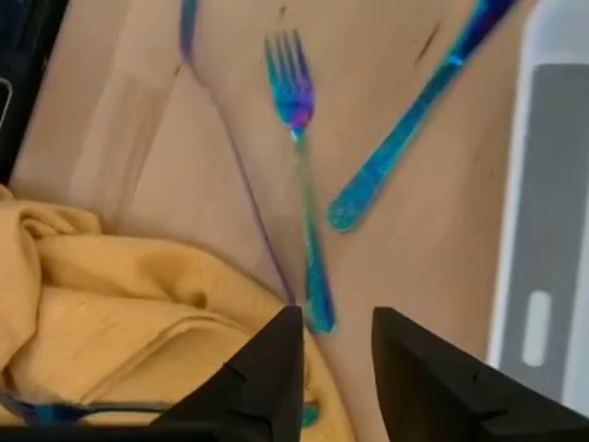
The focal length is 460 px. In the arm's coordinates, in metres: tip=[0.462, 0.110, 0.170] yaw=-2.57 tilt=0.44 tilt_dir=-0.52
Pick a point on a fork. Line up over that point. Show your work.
Fork: at (300, 172)
Where the gripper would land: (374, 294)
Offset right in the image: about -0.044 m
Offset up in the image: about 0.074 m
Image right, in the arm's axes = (cos(yaw), sin(yaw)) = (cos(-2.57), sin(-2.57)) = (-0.841, -0.541)
Image up, in the arm's axes = (-sin(yaw), cos(yaw)) = (0.541, -0.841)
Move = offset right * image right + offset up * image up = -0.044 * (-0.841, -0.541) + 0.074 * (0.541, -0.841) = (0.077, -0.038) m
Goal = tip + move = (0.462, 0.110) + (0.077, -0.038) = (0.539, 0.072) m
Length of the move = sqrt(0.077^2 + (-0.038)^2) = 0.086 m
Lined up before the move (within 0.02 m)? 0.086 >= 0.02, so no
